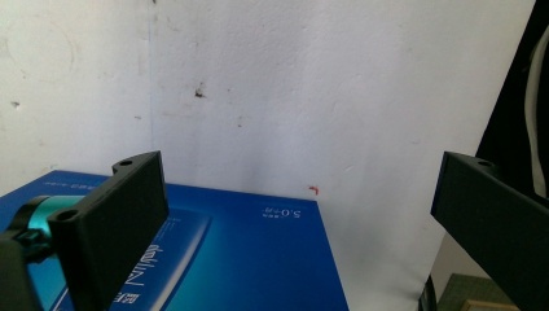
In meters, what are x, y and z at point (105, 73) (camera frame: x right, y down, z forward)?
(-0.139, -0.068, 0.229)

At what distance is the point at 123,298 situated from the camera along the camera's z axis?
0.465 feet

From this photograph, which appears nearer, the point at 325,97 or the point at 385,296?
the point at 325,97

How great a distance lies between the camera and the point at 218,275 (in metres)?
0.167

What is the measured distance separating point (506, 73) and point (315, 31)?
168mm

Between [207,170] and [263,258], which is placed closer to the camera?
[263,258]

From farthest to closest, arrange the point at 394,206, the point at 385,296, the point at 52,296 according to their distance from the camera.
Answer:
the point at 385,296 > the point at 394,206 > the point at 52,296

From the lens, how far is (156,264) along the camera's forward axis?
0.546ft

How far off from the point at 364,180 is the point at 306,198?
0.058m

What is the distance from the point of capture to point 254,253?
0.189 meters

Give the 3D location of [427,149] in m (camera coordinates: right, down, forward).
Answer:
(0.142, -0.006, 0.259)

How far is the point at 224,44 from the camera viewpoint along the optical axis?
224mm

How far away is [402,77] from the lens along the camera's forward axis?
236 millimetres

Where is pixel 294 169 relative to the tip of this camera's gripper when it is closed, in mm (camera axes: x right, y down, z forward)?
(9, 5, 149)

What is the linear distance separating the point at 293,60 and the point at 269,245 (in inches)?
5.75

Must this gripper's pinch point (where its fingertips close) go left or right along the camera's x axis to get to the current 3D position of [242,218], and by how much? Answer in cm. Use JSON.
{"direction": "left", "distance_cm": 3.5}

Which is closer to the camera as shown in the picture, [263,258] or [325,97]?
[263,258]

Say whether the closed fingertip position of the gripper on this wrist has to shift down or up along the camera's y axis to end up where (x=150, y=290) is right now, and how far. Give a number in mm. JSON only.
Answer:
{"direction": "down", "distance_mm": 65}

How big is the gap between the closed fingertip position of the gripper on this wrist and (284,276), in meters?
0.090

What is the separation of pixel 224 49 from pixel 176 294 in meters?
0.177

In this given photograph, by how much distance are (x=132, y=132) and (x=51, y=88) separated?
0.237 feet

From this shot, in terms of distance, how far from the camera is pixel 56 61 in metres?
0.225

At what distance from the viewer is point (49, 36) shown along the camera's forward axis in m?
0.219

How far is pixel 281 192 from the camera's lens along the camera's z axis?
0.887 ft

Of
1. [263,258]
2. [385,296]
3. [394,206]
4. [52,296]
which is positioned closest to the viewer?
[52,296]

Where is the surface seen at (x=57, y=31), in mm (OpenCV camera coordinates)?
(-170, -97, 218)

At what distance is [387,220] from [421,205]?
0.036 meters
